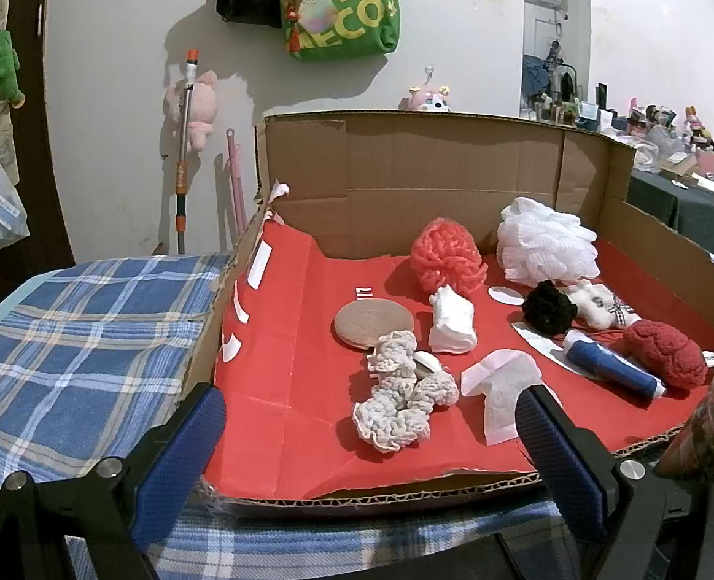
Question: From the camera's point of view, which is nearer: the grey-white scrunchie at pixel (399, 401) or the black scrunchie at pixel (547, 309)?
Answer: The grey-white scrunchie

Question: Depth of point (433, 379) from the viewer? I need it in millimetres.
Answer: Around 188 mm

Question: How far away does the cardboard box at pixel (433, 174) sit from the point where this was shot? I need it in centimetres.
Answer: Around 32.5 cm

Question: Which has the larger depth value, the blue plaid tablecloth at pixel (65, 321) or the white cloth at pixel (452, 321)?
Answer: The blue plaid tablecloth

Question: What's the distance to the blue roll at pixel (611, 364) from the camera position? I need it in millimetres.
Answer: Around 198 mm

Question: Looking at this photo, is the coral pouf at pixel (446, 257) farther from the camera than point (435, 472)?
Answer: Yes

